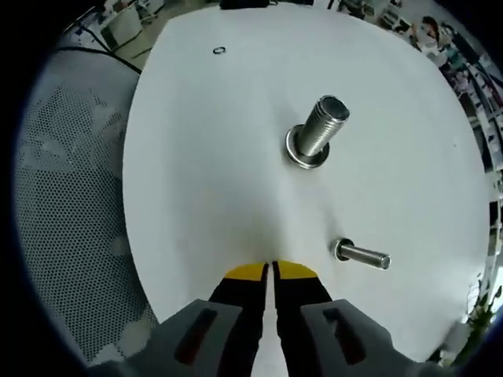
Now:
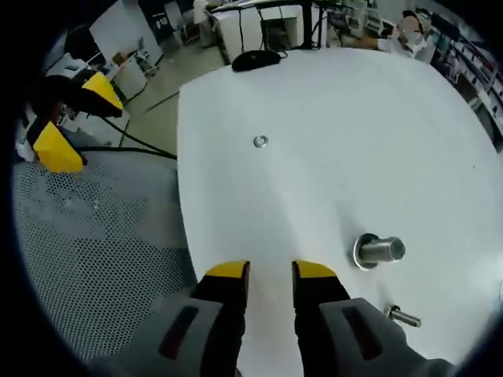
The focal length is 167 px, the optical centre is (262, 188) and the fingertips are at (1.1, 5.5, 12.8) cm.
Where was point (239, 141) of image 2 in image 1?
[203, 51]
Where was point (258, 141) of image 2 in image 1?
[218, 50]
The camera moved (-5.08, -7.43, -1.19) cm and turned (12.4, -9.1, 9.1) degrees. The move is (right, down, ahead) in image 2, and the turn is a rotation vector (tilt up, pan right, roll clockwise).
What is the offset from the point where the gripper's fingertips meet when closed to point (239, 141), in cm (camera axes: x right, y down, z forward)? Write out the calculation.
In image 1: (203, 51)
Lens distortion: too large to triangulate
Depth ≈ 22.3 cm
Right of the camera ≈ -3.3 cm
Down from the camera ≈ -6.6 cm
Offset = (right, down, depth) − fingertips = (-3.3, -6.6, 22.3) − (1.1, 5.5, 12.8) = (-4.4, -12.1, 9.5) cm
Between the fingers? no
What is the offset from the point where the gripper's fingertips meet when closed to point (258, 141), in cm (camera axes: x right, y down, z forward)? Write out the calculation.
In image 1: (218, 50)
Lens distortion: too large to triangulate
Depth ≈ 21.8 cm
Right of the camera ≈ -0.6 cm
Down from the camera ≈ -6.4 cm
Offset = (right, down, depth) − fingertips = (-0.6, -6.4, 21.8) − (1.1, 5.5, 12.8) = (-1.7, -11.9, 9.0) cm
Between the fingers? no
